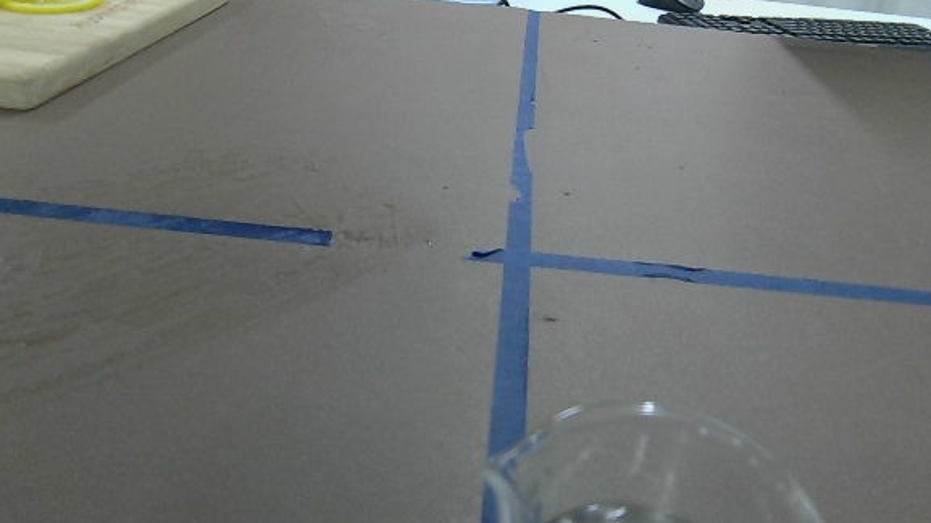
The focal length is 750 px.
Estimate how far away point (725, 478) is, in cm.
19.8
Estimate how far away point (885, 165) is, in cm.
41.0
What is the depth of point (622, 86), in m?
0.484
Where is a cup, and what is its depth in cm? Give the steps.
Location: (647, 488)
Edge pixels: (489, 489), (802, 489)
Size in pixels = 802 − 489 = 313 px
Physical size ≈ 8.2 cm
Distance from the camera = focal length × physical size ÷ size in pixels = 750 × 8.2 ÷ 313 = 19.6 cm
